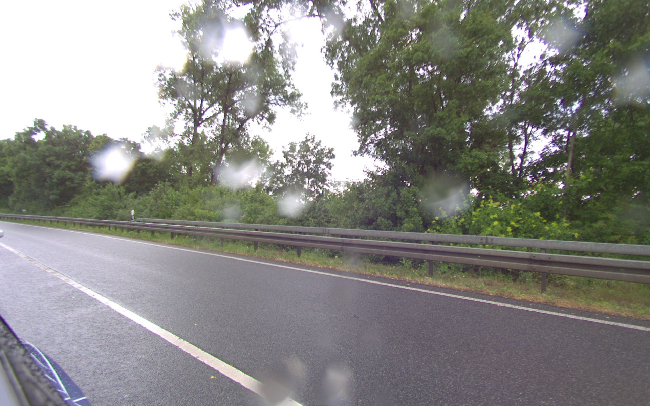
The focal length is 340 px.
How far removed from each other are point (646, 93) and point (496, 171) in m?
5.07

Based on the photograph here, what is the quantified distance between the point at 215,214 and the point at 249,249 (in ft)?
15.5

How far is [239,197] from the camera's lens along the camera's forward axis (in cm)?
1589

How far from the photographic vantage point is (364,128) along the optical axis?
1040 centimetres

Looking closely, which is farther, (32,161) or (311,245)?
(32,161)

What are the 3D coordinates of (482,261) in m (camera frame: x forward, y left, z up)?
(6.04, -2.91, -1.03)

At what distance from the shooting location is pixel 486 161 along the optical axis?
339 inches

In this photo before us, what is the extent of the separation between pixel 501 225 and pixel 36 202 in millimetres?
58001

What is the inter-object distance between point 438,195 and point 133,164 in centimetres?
3128

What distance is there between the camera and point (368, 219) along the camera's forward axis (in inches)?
419

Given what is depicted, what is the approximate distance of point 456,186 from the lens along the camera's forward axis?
11.7 meters

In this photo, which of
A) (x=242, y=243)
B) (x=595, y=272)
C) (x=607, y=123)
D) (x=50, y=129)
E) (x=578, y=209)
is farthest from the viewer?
(x=50, y=129)

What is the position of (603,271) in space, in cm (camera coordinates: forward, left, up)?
(498, -418, -101)

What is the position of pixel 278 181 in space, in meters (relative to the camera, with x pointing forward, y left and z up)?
(43.94, 5.35, 2.57)

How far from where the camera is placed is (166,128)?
109 feet

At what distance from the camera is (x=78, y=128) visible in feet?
129

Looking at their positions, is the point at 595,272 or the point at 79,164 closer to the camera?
the point at 595,272

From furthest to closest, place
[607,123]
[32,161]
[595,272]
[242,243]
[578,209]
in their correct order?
[32,161] > [242,243] > [607,123] > [578,209] > [595,272]

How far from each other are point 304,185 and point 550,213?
31.8 meters

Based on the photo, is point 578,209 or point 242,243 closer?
point 578,209

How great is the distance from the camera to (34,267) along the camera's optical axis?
8.55 meters

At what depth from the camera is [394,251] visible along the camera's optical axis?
731cm

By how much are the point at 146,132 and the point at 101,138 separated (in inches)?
364
